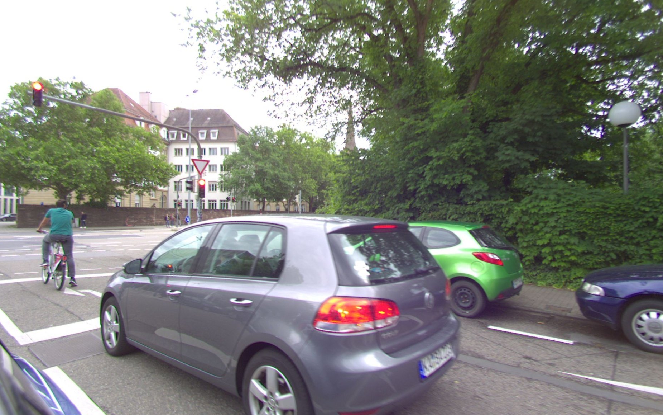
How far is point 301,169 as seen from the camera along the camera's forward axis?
77.2 metres

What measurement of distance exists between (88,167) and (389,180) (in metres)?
35.0

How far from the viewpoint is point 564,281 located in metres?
7.73

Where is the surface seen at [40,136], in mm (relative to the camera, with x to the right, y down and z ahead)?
(-34173, -8051, 41734)

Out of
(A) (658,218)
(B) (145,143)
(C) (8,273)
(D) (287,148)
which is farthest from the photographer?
(D) (287,148)

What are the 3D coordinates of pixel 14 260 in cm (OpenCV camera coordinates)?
(-1086, 178, 1220)

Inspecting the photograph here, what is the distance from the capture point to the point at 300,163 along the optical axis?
65178 mm

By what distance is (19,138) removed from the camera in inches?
1421

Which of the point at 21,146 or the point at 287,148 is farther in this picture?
the point at 287,148

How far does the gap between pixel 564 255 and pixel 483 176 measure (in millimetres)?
2736

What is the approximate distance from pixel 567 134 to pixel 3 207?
97072mm

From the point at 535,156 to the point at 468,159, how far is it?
170 cm

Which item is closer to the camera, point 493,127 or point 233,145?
point 493,127

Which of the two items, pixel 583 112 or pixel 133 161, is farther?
pixel 133 161

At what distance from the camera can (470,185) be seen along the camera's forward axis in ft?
31.6

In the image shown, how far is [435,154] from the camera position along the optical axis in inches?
366

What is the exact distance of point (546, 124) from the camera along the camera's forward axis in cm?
864

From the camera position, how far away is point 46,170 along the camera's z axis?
33.1 meters

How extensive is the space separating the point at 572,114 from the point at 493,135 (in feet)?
10.2

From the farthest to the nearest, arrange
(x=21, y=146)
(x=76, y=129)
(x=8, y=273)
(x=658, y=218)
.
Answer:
1. (x=76, y=129)
2. (x=21, y=146)
3. (x=8, y=273)
4. (x=658, y=218)

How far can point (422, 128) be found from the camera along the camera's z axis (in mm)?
9750

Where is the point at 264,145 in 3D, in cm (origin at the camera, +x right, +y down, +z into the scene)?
(-1105, -1005, 5918)

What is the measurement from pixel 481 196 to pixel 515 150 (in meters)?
1.27
